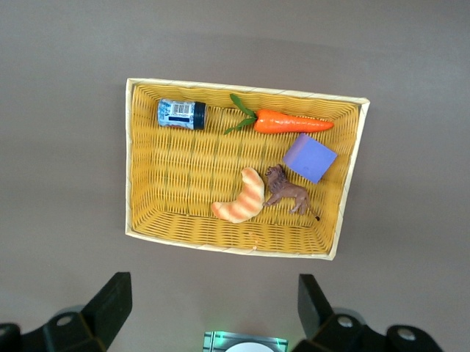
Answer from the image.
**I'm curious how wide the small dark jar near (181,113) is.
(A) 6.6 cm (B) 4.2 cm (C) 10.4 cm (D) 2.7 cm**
B

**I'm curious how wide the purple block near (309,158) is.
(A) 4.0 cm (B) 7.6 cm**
B

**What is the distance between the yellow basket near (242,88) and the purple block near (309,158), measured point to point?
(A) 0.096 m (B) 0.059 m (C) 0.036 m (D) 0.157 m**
D

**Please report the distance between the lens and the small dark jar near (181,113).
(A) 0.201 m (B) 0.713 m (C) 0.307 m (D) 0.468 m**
D

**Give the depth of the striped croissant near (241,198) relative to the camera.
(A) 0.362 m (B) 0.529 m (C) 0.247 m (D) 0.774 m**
B

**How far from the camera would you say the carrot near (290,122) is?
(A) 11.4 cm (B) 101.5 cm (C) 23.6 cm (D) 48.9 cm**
D

